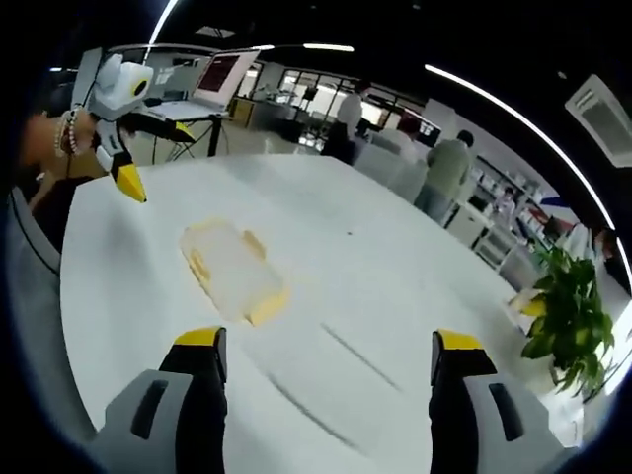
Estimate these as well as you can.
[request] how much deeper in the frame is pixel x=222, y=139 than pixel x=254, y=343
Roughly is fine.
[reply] Around 113 inches.
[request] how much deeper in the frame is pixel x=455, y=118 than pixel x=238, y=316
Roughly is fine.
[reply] Around 148 inches.
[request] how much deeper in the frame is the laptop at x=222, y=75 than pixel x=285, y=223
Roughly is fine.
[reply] Around 3 inches.
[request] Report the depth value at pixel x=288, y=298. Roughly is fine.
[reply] Around 11 inches.
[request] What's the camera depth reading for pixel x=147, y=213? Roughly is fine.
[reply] Around 11 inches.
